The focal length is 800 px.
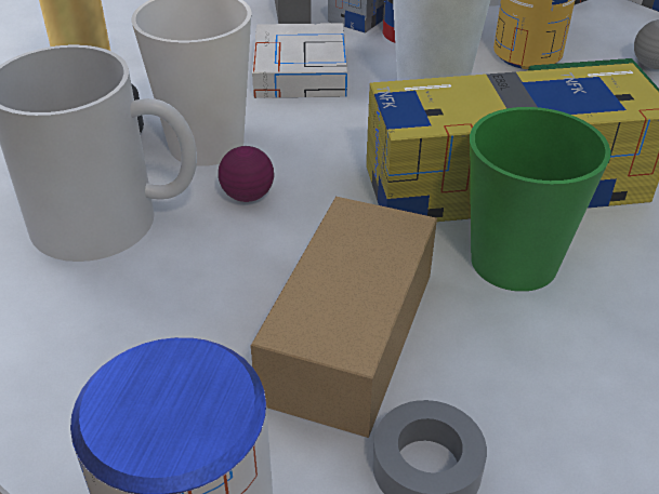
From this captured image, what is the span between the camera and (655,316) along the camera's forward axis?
1.615ft

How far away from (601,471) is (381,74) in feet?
1.38

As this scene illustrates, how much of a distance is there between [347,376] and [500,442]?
93 mm

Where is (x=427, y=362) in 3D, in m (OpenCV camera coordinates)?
(0.057, 0.067, 0.463)

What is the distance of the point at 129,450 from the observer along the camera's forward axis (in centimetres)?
28.7

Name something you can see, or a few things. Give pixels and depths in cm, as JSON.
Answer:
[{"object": "box", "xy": [447, 109], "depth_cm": 53.5}, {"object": "mug", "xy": [80, 149], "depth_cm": 47.4}, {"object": "ball", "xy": [246, 173], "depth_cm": 54.9}, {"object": "cup", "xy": [198, 65], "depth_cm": 54.3}]

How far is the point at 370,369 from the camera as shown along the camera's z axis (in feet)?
1.29

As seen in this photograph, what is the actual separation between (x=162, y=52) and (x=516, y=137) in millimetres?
240

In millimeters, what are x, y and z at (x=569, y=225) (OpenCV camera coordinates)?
(140, -13, 470)

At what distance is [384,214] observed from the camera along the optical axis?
0.49 m

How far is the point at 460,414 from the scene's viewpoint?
16.21 inches

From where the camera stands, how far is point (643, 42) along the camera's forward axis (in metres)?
0.71

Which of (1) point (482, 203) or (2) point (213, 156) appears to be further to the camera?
(2) point (213, 156)

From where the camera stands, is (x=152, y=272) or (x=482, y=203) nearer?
(x=482, y=203)

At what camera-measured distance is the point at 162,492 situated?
278 mm

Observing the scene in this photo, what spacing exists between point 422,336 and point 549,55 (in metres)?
0.35

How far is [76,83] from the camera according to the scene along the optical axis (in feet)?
1.75
